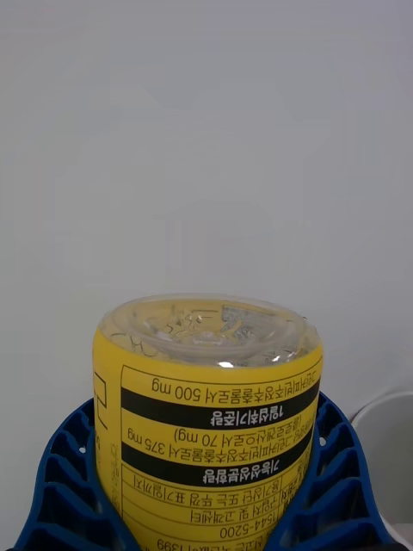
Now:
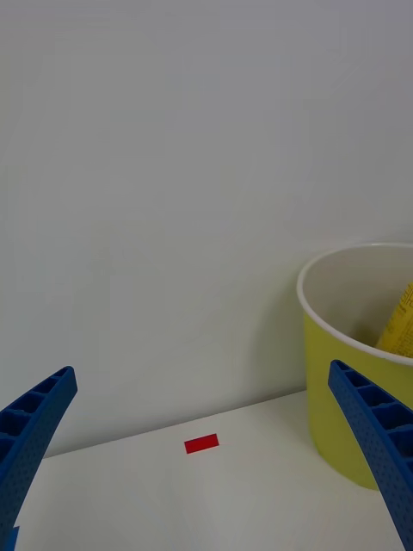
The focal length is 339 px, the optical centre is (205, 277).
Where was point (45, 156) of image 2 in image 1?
out of view
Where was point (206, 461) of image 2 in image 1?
out of view
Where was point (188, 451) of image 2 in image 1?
out of view
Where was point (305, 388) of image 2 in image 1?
out of view
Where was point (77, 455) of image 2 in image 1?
out of view
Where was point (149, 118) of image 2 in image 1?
out of view
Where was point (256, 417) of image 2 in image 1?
out of view
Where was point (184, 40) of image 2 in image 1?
out of view
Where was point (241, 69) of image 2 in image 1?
out of view
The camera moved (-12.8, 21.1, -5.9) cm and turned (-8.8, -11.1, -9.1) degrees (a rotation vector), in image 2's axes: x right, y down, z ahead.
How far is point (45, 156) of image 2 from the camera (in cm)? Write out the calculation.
Same point in image 1: out of view, so can't triangulate
Estimated depth: about 30.1 cm
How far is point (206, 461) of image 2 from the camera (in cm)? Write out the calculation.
Same point in image 1: out of view, so can't triangulate
Estimated depth: about 44.0 cm
